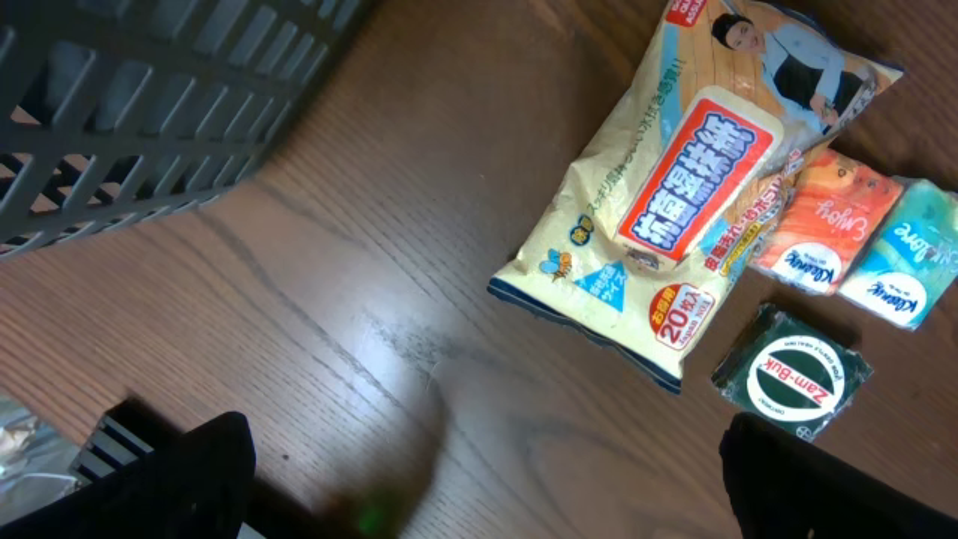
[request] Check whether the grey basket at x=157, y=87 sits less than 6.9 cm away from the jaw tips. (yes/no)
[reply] no
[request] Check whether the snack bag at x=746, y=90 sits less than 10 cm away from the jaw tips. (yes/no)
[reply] no
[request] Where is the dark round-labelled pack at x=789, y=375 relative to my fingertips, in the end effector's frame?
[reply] right by 18.4 cm / down by 11.0 cm / forward by 16.1 cm
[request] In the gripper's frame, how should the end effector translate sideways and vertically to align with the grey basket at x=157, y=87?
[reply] left by 11.3 cm / up by 5.6 cm
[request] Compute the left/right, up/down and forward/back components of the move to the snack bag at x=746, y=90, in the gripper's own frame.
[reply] right by 13.1 cm / up by 4.7 cm / forward by 18.3 cm
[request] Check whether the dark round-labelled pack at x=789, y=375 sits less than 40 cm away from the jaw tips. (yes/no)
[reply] yes
